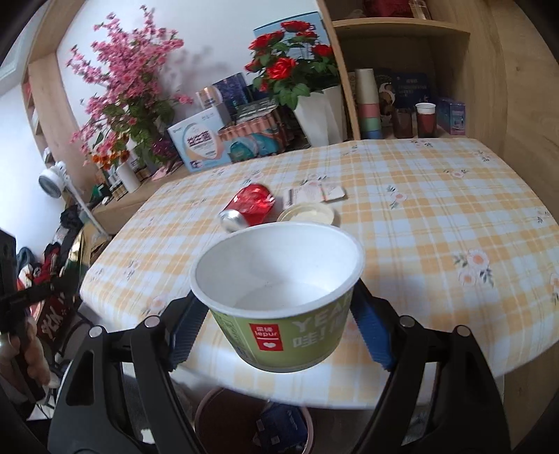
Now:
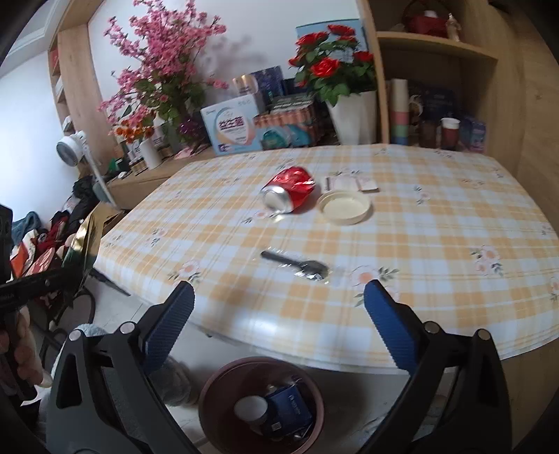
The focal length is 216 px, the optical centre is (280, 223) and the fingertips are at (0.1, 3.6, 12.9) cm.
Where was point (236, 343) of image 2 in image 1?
[204, 377]
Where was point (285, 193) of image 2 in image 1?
[241, 217]
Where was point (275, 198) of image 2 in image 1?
[233, 223]
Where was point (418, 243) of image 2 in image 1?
[390, 258]
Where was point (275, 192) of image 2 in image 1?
[230, 218]
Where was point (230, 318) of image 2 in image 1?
[195, 353]
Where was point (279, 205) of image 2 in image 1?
[238, 229]
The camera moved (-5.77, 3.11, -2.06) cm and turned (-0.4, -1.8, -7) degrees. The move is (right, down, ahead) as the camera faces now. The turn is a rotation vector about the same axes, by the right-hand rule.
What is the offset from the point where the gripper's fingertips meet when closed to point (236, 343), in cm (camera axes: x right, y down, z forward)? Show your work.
Match in image 1: (204, 377)
Lens distortion: too large to triangulate
Depth by eye ≈ 23.9 cm
Right of the camera ≈ -5.5 cm
Down from the camera ≈ 15.2 cm
Offset = (right, down, depth) - fingertips = (-5.5, 15.2, 23.9) - (0.1, 3.6, 12.9) = (-5.6, 11.6, 11.0) cm
Between the fingers? no
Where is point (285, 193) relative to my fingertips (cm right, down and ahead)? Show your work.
Match in image 1: (241, 217)
Lens distortion: small
With the camera's turn undone = (241, 217) rotated by (0.4, 1.8, 7) degrees = (249, 211)
Disparity in x = 249 - 285 = -36 px
Pixels from centre = 249 - 280 = -31 px
Depth = (focal length · move right - pixels from centre · move ahead) / disparity = (216 · (-5.77) - (-31) · (-2.06)) / (-36) = (-1246.32 - 63.86) / (-36) = -1310.18 / (-36) = 36.4 cm
Right of the camera ≈ 1.0 cm
Down from the camera ≈ -5.2 cm
Offset = (right, down, depth) - fingertips = (1.0, -5.2, 36.4) - (0.1, 3.6, 12.9) = (0.9, -8.8, 23.5) cm
Between the fingers? no
